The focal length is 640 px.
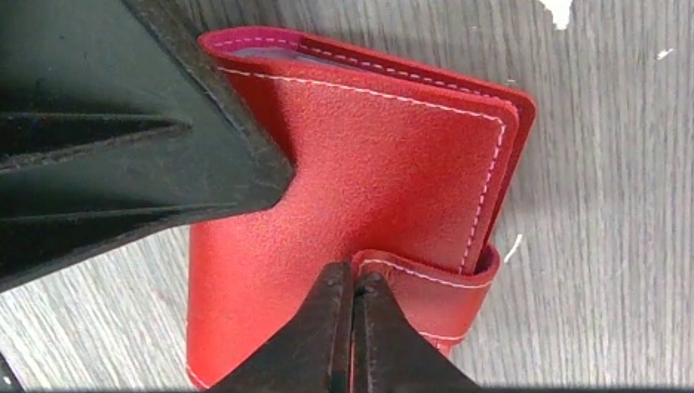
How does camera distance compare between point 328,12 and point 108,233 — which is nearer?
point 108,233

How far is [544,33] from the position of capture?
0.145 meters

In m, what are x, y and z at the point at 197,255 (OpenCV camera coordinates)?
(-0.039, 0.016, 0.168)

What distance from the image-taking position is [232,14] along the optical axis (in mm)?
153

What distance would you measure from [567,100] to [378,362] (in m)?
0.091

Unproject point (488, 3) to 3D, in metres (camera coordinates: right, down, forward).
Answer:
(0.032, -0.043, 0.143)

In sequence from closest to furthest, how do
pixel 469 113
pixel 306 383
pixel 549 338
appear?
pixel 306 383
pixel 469 113
pixel 549 338

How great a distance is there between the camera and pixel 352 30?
0.151 m

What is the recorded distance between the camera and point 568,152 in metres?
0.157

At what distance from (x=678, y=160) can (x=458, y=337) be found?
6.9cm

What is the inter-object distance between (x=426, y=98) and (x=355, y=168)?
0.074 feet

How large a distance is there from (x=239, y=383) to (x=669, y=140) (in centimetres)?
12.1

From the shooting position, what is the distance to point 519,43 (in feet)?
0.481

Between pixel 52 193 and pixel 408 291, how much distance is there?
8.0cm

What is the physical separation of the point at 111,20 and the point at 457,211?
0.080 m

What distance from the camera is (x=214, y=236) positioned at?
0.161m

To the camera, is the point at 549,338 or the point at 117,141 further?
the point at 549,338

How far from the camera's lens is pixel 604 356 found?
0.611ft

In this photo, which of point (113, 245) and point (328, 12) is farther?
point (328, 12)

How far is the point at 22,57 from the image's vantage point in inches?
3.65

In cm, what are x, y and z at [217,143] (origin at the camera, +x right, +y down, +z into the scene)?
(-2.5, -1.0, 12.4)

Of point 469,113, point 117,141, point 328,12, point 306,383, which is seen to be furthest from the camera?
point 328,12

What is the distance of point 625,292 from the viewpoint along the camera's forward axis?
6.87 inches
